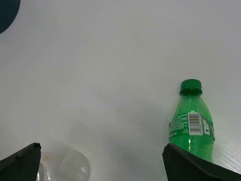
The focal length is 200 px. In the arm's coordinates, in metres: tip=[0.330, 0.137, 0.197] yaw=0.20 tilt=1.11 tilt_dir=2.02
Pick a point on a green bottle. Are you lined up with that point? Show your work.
Green bottle: pixel (191, 127)
Going straight down, the gripper lands at: (158, 153)
Error right in the picture ≈ 0.056 m
Error up in the picture ≈ 0.033 m
Picture right, in the arm's axes = (cos(yaw), sin(yaw)) = (cos(0.20), sin(0.20)) = (0.980, 0.199)
Picture up, in the arm's axes = (-sin(yaw), cos(yaw)) = (-0.199, 0.980)
Move = error right × picture right + error up × picture up = 0.056 × (0.980, 0.199) + 0.033 × (-0.199, 0.980) = (0.048, 0.043) m
Target = tip + move = (0.330, 0.137) + (0.048, 0.043) = (0.378, 0.180) m
Distance to move = √(0.048² + 0.043²) = 0.064 m
Lined up (within 0.02 m)? 0.064 ≥ 0.02, so no
